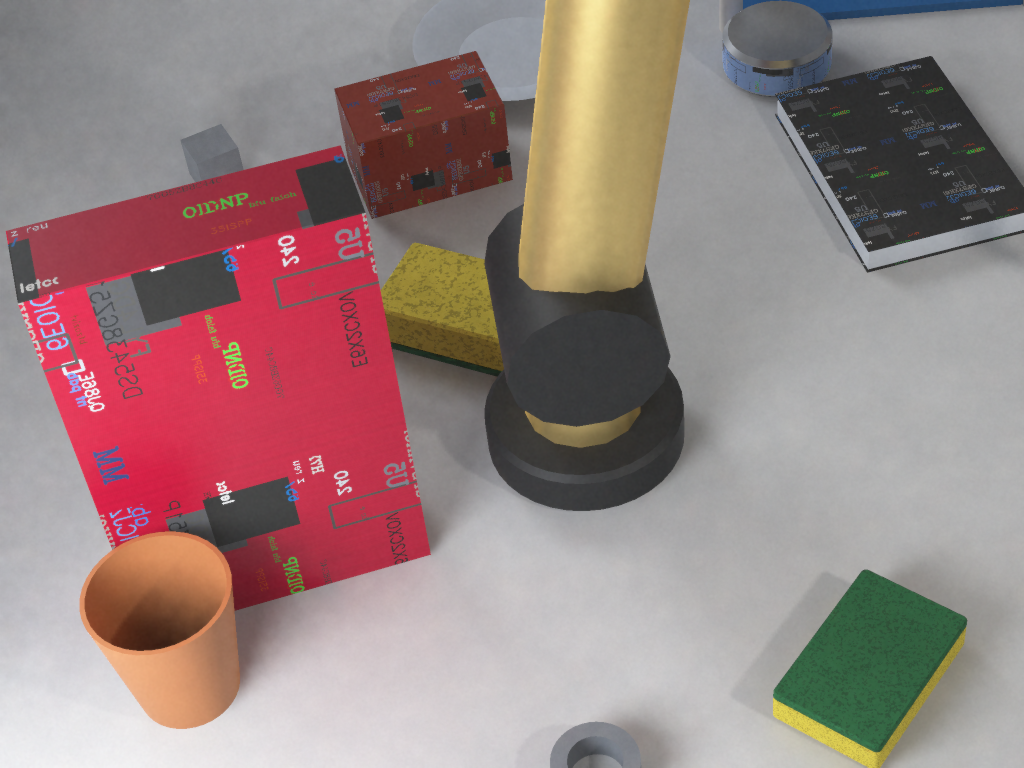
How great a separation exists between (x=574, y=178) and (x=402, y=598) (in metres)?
0.299

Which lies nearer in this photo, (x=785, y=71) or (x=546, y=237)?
(x=546, y=237)

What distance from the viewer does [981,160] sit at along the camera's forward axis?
141.0 cm

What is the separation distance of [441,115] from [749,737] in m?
0.530

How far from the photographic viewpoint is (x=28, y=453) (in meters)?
1.323

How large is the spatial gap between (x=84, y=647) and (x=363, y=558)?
0.181 metres

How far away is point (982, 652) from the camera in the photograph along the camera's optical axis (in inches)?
45.15

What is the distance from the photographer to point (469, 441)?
51.01 inches

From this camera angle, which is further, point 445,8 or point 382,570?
point 445,8

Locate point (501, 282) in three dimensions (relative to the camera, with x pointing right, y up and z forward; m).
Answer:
(-0.006, 0.062, 1.186)

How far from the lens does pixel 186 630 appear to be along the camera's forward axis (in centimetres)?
118.9

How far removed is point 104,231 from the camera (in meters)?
1.027

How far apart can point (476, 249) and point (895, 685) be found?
48.2cm

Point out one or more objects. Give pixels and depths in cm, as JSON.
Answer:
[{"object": "sponge", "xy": [442, 309], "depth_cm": 132.9}, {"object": "cube", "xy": [211, 154], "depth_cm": 147.1}]

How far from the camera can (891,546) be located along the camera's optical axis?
1206 millimetres

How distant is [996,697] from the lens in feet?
3.691

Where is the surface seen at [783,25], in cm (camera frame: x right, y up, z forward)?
(21.2, 27.9, 151.6)

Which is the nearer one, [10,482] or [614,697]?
[614,697]
